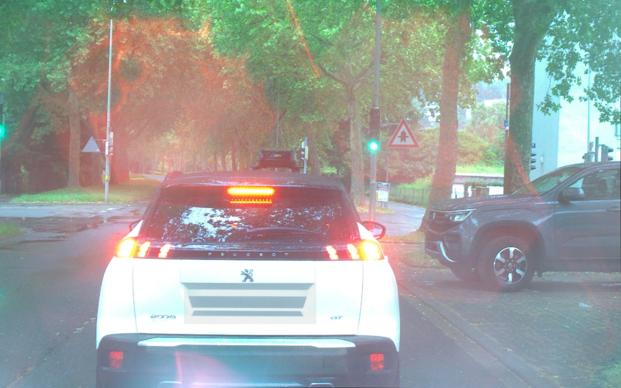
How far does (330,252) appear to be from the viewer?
19.7ft

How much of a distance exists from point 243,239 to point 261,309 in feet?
1.29

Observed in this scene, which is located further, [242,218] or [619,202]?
[619,202]

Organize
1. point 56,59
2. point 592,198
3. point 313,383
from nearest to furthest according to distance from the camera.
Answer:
1. point 313,383
2. point 592,198
3. point 56,59

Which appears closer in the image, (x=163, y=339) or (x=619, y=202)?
(x=163, y=339)

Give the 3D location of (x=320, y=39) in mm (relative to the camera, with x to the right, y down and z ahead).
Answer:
(534, -6621, 49165)

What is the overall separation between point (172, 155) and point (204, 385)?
4.12 feet

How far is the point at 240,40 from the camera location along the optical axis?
50834mm

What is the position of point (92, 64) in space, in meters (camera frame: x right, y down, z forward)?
(-11.96, -6.88, 61.33)

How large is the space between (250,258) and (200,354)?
22.4 inches

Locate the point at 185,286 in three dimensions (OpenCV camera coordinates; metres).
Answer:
(-0.66, 0.51, 5.94)

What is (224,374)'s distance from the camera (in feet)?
19.6

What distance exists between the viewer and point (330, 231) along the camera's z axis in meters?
5.98

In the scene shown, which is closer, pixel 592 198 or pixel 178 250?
pixel 178 250

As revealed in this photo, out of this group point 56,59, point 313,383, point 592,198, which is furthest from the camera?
point 56,59

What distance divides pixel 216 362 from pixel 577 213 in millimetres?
10037

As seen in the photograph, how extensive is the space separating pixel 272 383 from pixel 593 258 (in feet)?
33.1

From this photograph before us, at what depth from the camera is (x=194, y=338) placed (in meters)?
5.95

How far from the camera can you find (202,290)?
19.5ft

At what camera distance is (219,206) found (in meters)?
6.01

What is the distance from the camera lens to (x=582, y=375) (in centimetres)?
865

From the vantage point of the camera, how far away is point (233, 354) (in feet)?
19.4

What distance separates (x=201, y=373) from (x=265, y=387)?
368 millimetres
